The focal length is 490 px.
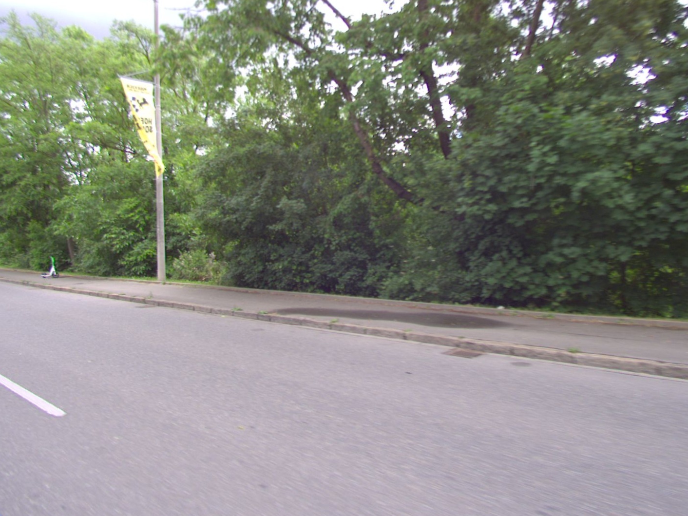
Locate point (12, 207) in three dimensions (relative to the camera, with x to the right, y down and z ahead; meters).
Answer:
(-18.65, -2.79, 27.32)

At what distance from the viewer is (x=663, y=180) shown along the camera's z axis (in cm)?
788

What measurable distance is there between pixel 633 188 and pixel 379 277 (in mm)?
6424

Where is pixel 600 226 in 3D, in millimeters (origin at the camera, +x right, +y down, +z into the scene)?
(4400, -531, 8313)

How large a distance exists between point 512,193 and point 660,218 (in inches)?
92.9

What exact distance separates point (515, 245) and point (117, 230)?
1824 cm

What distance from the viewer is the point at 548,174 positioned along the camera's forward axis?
7930 millimetres

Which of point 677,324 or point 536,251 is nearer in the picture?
point 677,324

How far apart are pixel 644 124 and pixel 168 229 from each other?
19.1 meters

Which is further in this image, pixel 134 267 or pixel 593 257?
pixel 134 267

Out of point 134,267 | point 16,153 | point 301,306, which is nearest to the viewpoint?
point 301,306

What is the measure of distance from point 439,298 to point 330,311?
113 inches

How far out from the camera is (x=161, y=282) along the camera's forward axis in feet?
62.2

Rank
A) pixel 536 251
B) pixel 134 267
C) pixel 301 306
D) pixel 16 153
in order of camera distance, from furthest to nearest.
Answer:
pixel 16 153 > pixel 134 267 > pixel 301 306 > pixel 536 251

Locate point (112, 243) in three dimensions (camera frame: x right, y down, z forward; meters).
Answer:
(-11.04, -0.67, 23.17)

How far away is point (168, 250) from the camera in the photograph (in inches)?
845

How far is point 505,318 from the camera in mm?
8790

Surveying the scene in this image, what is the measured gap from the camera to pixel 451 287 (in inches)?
441

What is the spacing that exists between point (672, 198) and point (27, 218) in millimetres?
37443

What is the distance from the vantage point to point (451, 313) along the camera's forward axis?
965cm

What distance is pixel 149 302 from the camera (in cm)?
1389

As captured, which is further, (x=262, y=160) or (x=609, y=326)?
(x=262, y=160)

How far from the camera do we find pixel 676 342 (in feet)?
20.9
